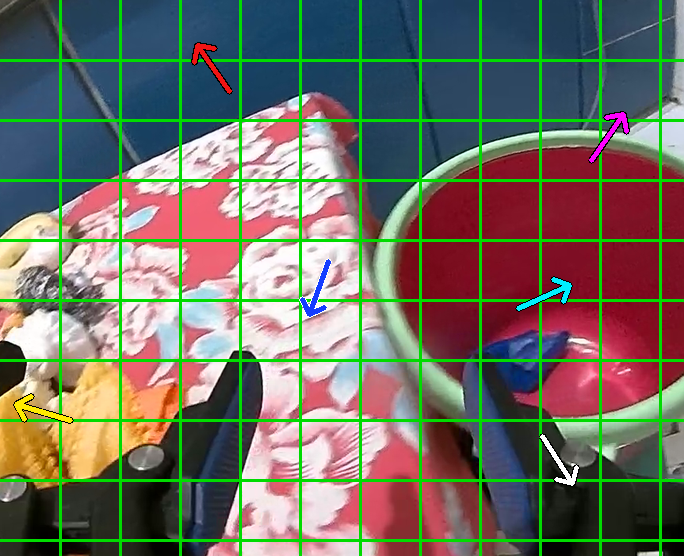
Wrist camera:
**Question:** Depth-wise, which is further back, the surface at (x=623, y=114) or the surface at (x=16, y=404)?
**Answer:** The surface at (x=623, y=114).

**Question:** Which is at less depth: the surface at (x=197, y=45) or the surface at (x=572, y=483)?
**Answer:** The surface at (x=572, y=483).

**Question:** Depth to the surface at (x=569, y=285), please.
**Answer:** Approx. 17.1 in.

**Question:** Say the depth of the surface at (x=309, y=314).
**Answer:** Approx. 11.2 in.

